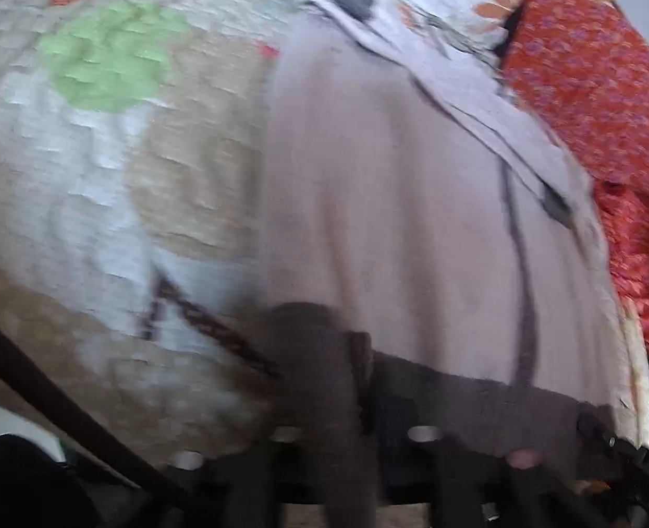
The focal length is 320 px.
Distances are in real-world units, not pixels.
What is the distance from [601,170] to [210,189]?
93.9 centimetres

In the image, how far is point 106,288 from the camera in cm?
8.4

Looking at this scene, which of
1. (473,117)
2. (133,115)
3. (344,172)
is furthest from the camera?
(473,117)

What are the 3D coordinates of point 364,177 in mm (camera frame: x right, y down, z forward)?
(18, -40, 144)

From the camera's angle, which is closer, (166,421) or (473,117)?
(166,421)

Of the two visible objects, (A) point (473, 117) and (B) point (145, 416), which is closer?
(B) point (145, 416)

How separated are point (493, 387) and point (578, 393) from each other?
0.146 metres

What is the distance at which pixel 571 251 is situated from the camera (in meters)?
0.293

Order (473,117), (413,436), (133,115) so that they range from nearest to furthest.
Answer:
(413,436) < (133,115) < (473,117)

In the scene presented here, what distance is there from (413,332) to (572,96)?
2.459ft

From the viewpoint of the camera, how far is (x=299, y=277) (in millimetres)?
107

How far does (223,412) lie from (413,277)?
0.309 ft

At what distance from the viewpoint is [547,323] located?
19.1 centimetres

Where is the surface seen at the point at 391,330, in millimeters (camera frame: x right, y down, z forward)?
(26, 26, 120)

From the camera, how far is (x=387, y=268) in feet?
0.430

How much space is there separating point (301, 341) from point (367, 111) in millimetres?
133

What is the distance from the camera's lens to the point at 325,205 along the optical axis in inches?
4.91

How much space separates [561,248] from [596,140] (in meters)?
0.578

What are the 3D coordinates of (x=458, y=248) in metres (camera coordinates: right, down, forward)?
(0.071, -0.009, 0.160)

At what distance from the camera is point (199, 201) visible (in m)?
0.104

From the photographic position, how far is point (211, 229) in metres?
0.104

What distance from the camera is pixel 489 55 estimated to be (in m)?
0.421

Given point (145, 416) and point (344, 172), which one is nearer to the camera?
point (145, 416)
